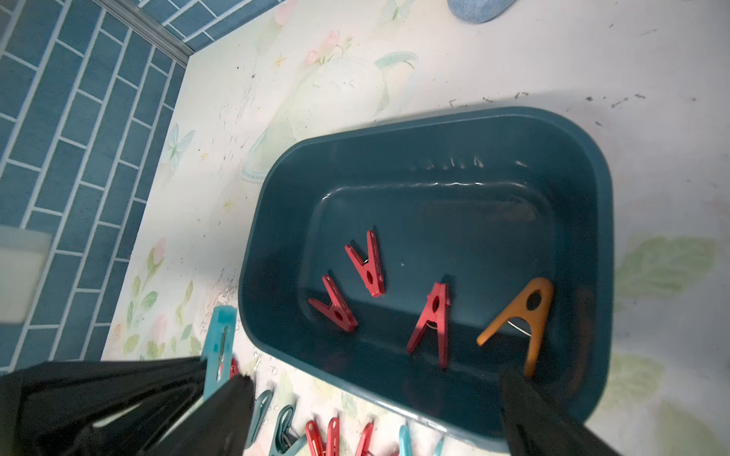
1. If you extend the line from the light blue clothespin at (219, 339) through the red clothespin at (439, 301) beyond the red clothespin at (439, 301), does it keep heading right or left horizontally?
right
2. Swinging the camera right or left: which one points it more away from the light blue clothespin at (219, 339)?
right
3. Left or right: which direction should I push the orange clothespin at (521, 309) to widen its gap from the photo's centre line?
right
